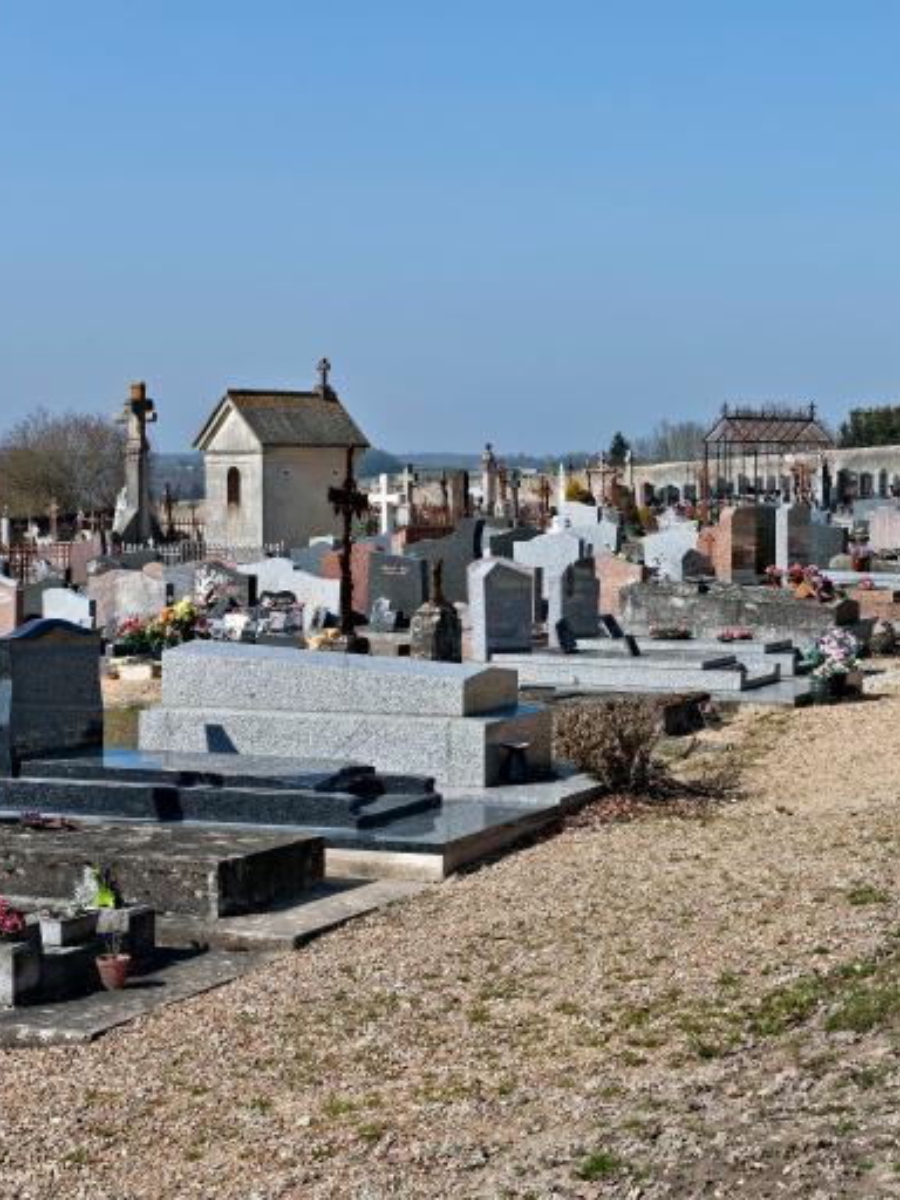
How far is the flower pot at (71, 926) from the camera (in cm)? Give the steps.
Endpoints: (39, 931), (97, 924)
Actual size ≈ 27.5 cm
Apparent size = √((97 - 39)² + (931 - 924)²) = 58 px
Focal length ≈ 1870 px
Distance from the camera = focal length · actual size / apparent size = 1870 · 27.5 / 58 = 886.6 cm
